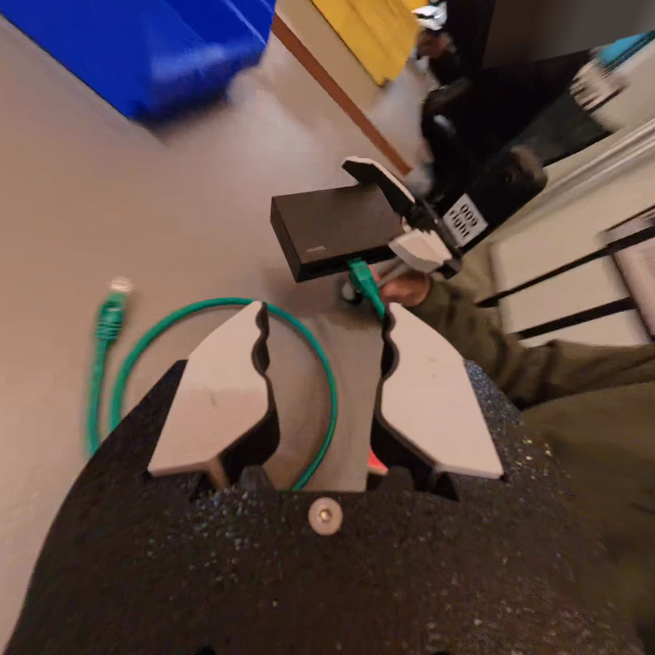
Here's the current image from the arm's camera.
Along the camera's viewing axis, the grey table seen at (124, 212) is 204 mm out.
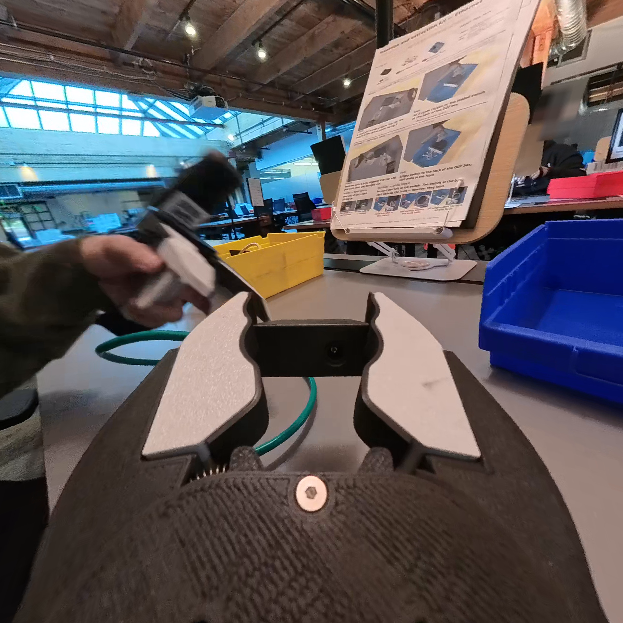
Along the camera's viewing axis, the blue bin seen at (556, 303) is 362 mm out.
